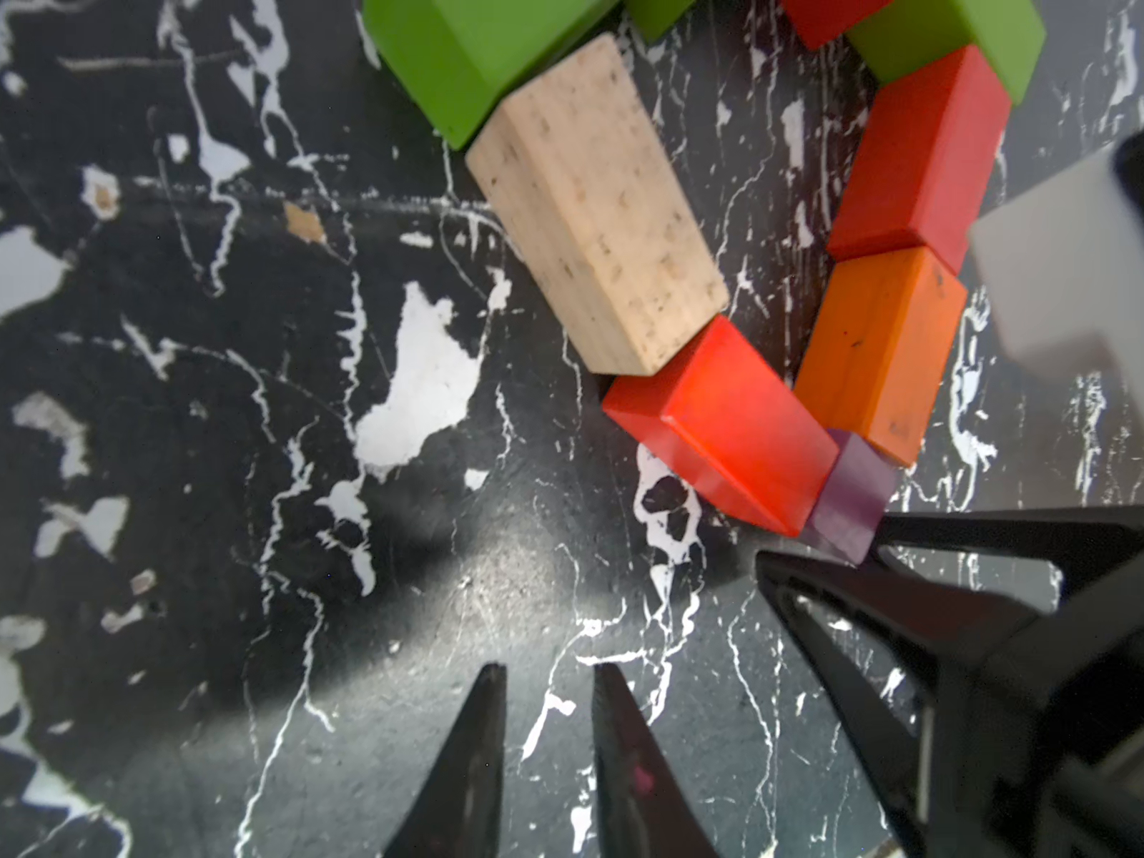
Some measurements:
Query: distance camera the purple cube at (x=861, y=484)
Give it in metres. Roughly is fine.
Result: roughly 0.14 m
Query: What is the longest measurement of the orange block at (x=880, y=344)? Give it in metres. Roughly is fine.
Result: roughly 0.05 m
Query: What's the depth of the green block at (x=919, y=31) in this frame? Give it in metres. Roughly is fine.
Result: roughly 0.15 m
